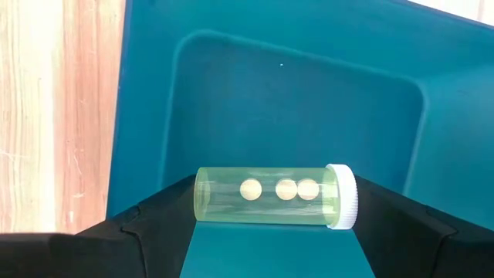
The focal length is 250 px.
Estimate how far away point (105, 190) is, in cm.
13.8
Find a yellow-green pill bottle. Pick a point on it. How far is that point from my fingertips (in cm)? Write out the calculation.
Where the fingertips would meet: at (271, 183), depth ≈ 10.9 cm
Yellow-green pill bottle: at (265, 196), depth ≈ 9.5 cm
Ahead = object depth − fingertip depth = 9.5 − 10.9 = -1.4 cm
Right of the fingertips ≈ -0.4 cm
Down from the fingertips ≈ 0.3 cm
Distance = √(ahead² + right² + down²) = √((-1.4)² + (-0.4)² + 0.3²) = 1.5 cm
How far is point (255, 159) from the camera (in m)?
0.152
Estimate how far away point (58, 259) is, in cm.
3.7
